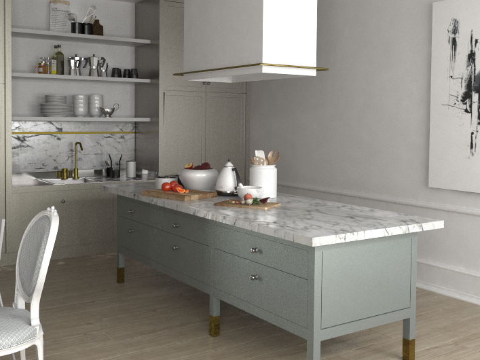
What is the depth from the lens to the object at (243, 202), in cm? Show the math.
Edges: (221, 202), (260, 202)
Real size across the view ≈ 22.7 cm
Size in pixels = 260 − 221 = 39 px
Focal length ≈ 600 px
Distance = focal length × real size / size in pixels = 600 × 22.7 / 39 = 349.2 cm
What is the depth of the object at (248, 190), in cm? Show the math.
Edges: (237, 191), (263, 190)
Real size across the view ≈ 15.9 cm
Size in pixels = √((263 − 237)² + (191 − 190)²) = 26 px
Distance = focal length × real size / size in pixels = 600 × 15.9 / 26 = 366.9 cm
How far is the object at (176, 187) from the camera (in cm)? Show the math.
Edges: (161, 186), (188, 190)
Real size across the view ≈ 17.7 cm
Size in pixels = √((188 − 161)² + (190 − 186)²) = 27 px
Distance = focal length × real size / size in pixels = 600 × 17.7 / 27 = 393.3 cm
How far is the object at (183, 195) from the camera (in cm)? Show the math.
Edges: (141, 194), (217, 195)
Real size across the view ≈ 48.4 cm
Size in pixels = √((217 − 141)² + (195 − 194)²) = 76 px
Distance = focal length × real size / size in pixels = 600 × 48.4 / 76 = 382.1 cm
